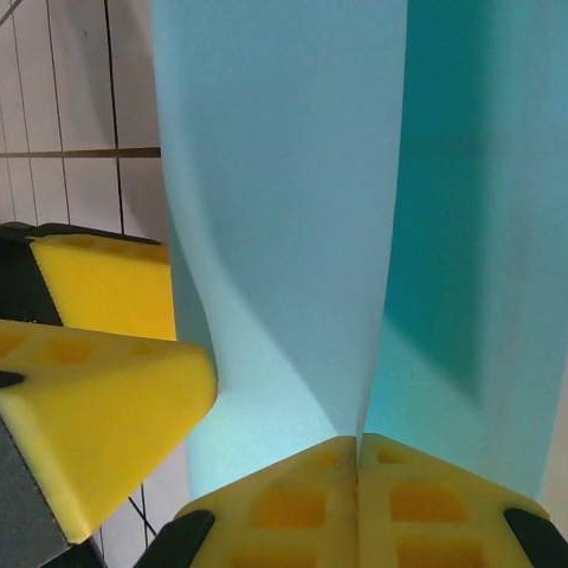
Input: To aim at the white tile at x=78, y=20, where should the TCP go, across and up or down?
[1] right 136 mm / down 89 mm
[2] left 136 mm / down 89 mm
[3] left 136 mm / up 89 mm
[4] right 136 mm / up 89 mm
Output: 3
Input: Looking at this frame, should the TCP go left to align with the narrow rectangle at x=91, y=176?
[1] No
[2] Yes
Output: 2
Input: Along the gripper's own up/down axis, how far is the narrow rectangle at x=91, y=176 from the gripper's pointing line?
Output: up 15 mm
Input: How far ahead, along the approach direction, is the white tile at x=78, y=20 from the gripper fingers?
[1] 281 mm
[2] 398 mm
[3] 140 mm
[4] 198 mm
Output: 4
Input: How far does the hand have to reach forward to get level with the narrow rectangle at x=91, y=176?
[1] 73 mm
[2] 115 mm
[3] 181 mm
[4] 47 mm
Output: 3
